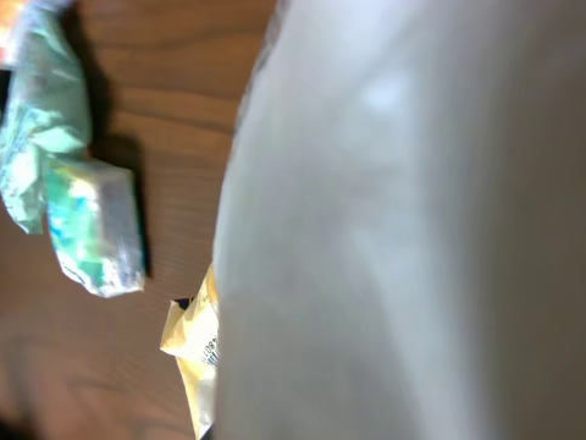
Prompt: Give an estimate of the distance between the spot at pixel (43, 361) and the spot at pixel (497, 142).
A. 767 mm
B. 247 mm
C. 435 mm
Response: C

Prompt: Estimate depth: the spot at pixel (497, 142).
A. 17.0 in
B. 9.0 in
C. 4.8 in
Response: C

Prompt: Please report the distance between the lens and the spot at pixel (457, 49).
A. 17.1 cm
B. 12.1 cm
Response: B

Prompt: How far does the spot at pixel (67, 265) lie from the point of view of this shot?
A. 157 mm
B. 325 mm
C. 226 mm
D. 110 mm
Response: C

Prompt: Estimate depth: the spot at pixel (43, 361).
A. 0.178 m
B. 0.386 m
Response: B

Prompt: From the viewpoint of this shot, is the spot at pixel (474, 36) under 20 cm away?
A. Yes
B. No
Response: A

